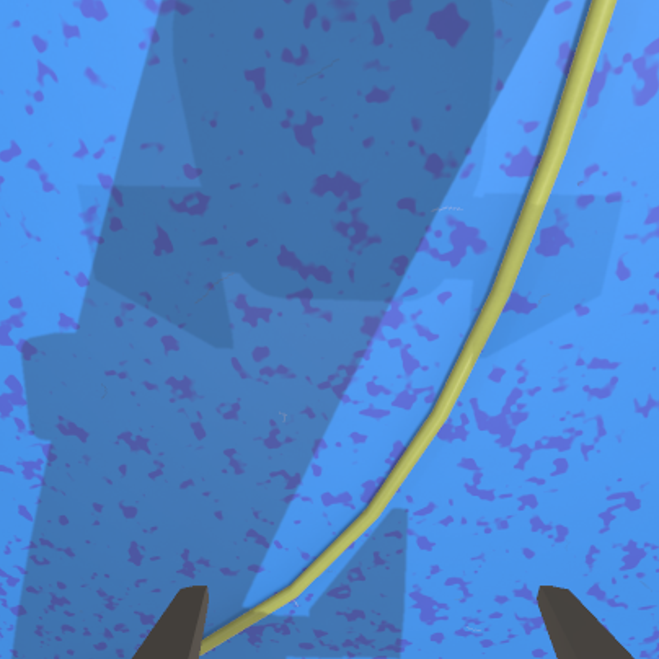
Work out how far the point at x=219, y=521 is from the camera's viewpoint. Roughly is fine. 7 in
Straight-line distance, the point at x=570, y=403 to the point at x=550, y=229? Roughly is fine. 2 in
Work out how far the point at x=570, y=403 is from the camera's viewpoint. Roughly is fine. 6 in
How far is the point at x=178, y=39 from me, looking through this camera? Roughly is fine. 5 in
